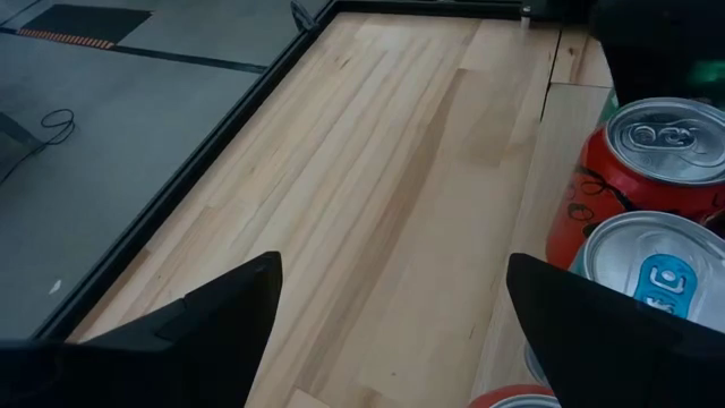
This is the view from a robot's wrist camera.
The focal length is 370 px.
> Is the gripper's horizontal pixel coordinate smaller or larger than the red can at column 650, row 166's, when x is measured from the right edge of the camera image?
larger
> If the robot must leave behind whichever item appears nearer the bottom of the photo, which of the silver-topped can at column 650, row 255 or the red can at column 650, row 166 does it take?
the red can
> Should the operator aim the camera further left or right to frame the silver-topped can at column 650, row 255 in the middle?
right
> Suppose the silver-topped can at column 650, row 255 were carried across to the other side of the gripper. Would the gripper then be to the left of it, as the camera sees it?
no
